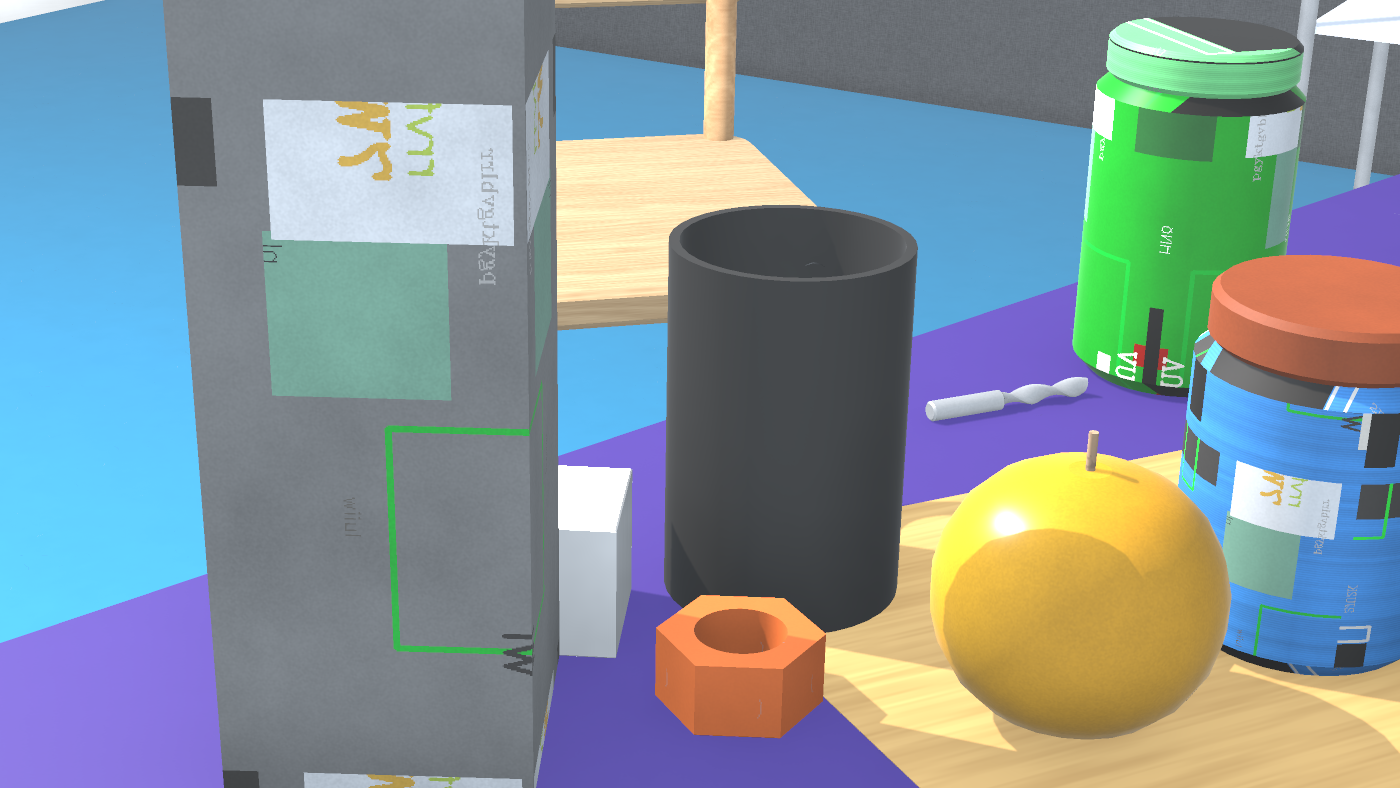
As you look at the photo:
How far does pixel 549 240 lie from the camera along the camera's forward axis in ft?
1.657

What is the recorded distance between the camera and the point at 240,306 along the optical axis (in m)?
0.458

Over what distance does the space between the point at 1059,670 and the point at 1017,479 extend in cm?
5.0

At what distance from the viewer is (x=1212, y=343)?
56.6 cm

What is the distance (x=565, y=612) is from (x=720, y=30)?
1.361 meters

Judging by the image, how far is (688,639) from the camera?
0.539m

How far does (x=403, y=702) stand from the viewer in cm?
49.4

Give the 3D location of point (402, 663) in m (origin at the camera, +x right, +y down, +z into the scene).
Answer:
(-0.070, 0.063, 0.490)

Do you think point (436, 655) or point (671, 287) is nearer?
point (436, 655)

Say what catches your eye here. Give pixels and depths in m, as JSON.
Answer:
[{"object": "mug", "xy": [788, 408], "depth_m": 0.558}]

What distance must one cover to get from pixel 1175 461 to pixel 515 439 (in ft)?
1.013

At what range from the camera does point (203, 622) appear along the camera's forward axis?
0.585m

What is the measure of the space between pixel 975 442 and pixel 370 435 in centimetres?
29.8

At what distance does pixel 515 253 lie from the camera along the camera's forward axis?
0.451 m

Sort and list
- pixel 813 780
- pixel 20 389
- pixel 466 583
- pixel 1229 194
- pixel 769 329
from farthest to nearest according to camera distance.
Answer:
pixel 20 389 → pixel 1229 194 → pixel 769 329 → pixel 813 780 → pixel 466 583

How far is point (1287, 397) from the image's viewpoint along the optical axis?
539mm

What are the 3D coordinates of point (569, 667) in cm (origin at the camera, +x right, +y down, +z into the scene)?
(-3.5, 7.4, 56.5)

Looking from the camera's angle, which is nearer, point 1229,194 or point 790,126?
point 1229,194
